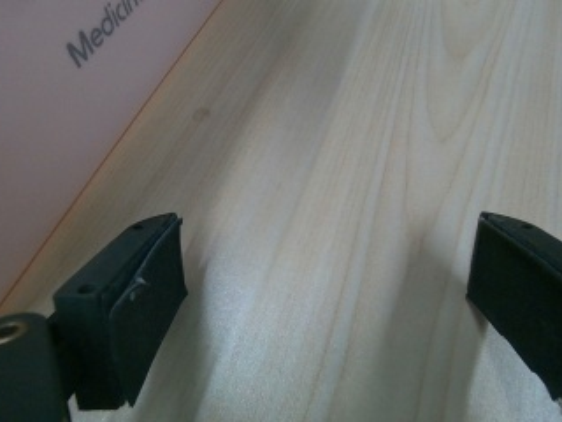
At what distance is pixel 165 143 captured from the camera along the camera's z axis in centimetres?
12.9

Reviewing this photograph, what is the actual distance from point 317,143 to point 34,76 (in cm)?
8.0

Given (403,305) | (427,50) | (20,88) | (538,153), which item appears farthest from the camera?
(427,50)

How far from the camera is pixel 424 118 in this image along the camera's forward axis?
0.437 feet

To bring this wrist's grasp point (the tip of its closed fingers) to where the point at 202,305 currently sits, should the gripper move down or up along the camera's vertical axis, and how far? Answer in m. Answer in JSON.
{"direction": "down", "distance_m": 0.018}

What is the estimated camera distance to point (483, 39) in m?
0.153

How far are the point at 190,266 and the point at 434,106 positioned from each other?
101 millimetres

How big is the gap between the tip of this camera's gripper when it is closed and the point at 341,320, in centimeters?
2.5

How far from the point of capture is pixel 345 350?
97 millimetres

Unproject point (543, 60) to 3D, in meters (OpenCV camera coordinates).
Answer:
(0.104, -0.059, 0.147)

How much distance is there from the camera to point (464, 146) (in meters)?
0.127

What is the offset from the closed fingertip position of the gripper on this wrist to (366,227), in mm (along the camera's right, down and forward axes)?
(13, -3, 0)

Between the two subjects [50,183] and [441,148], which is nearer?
[50,183]

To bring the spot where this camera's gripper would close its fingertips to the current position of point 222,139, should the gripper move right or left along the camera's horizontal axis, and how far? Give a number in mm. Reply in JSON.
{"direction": "left", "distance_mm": 32}

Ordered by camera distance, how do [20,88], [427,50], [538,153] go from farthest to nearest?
[427,50] > [538,153] > [20,88]

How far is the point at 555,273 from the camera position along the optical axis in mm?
66

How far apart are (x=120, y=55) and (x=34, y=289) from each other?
0.234ft

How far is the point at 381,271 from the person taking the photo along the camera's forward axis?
0.351 feet

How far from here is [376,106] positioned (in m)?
0.136

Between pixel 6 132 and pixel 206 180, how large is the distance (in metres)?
0.055

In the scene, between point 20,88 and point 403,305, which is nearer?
point 20,88

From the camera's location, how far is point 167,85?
14.2cm

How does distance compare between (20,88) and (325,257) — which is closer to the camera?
(20,88)

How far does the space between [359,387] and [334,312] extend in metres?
0.019

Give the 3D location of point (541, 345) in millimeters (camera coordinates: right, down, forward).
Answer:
(50, 26, 71)

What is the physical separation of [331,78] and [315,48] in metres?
0.018

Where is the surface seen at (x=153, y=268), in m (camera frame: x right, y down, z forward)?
(-0.024, 0.011, 0.072)
